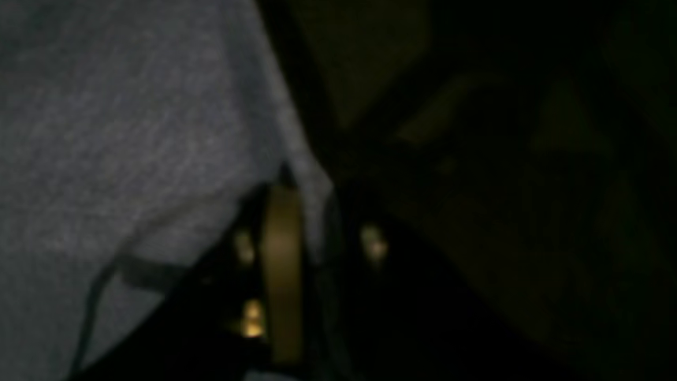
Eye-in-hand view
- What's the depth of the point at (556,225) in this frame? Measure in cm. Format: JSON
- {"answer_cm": 10.2}
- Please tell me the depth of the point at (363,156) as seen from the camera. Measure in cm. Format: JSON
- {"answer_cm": 10.7}
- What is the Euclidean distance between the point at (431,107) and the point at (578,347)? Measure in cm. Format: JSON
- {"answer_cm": 6.7}
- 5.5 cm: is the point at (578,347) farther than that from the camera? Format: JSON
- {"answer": true}
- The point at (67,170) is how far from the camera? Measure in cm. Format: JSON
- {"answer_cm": 11.2}
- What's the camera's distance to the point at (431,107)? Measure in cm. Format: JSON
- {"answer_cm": 10.5}
